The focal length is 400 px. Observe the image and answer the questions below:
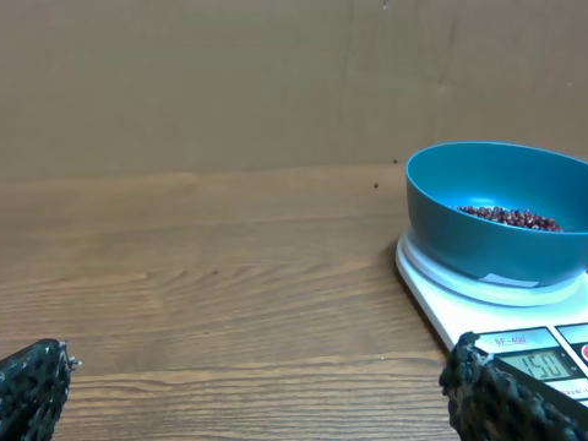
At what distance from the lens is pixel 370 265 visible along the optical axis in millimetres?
408

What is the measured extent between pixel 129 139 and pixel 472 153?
0.45m

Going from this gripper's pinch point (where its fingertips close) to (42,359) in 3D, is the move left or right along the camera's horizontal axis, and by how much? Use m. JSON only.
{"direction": "left", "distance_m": 0.046}

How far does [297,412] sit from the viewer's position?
10.43 inches

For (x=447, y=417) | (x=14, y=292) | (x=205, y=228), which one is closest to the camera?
(x=447, y=417)

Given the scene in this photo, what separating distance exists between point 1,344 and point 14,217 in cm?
23.6

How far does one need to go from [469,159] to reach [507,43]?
278 mm

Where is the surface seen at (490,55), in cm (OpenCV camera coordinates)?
(27.7, -23.3, 58.3)

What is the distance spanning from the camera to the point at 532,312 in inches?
12.52

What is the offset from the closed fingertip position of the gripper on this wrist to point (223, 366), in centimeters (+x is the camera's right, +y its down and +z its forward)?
(-4.4, 7.6, 19.9)

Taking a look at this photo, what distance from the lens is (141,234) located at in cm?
44.8

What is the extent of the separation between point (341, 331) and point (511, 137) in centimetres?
49.7

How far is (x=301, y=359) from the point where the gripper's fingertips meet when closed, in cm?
22.0

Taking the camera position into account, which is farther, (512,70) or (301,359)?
(512,70)

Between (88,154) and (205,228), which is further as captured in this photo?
(88,154)

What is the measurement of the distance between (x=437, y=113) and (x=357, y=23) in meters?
0.18

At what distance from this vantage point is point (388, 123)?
0.61 meters

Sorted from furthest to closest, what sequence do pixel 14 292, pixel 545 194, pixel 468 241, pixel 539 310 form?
pixel 545 194, pixel 14 292, pixel 539 310, pixel 468 241

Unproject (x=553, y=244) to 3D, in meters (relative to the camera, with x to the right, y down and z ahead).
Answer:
(0.171, 0.016, 0.276)

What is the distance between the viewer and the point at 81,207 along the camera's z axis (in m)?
0.50

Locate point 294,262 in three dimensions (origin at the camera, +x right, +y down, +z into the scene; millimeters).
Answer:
(0, 43, 409)

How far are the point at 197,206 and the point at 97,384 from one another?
27.0 cm

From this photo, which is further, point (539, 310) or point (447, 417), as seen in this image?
point (539, 310)

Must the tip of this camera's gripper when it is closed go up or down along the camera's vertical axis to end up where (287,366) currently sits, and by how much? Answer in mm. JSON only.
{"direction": "down", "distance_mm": 75}

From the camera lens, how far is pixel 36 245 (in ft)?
1.39

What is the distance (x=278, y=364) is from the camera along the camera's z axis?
298mm

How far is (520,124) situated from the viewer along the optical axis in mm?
644
